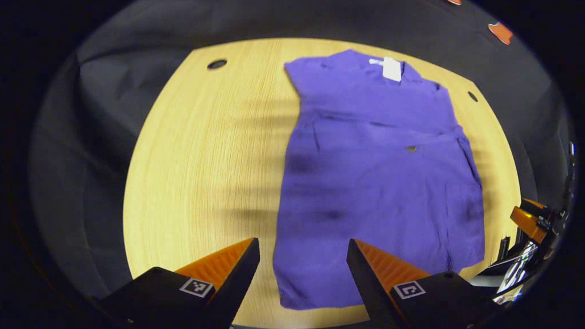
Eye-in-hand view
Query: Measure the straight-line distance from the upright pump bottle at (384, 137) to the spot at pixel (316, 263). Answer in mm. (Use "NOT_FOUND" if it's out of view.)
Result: NOT_FOUND
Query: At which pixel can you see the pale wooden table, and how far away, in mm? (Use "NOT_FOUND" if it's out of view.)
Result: (200, 162), 287 mm
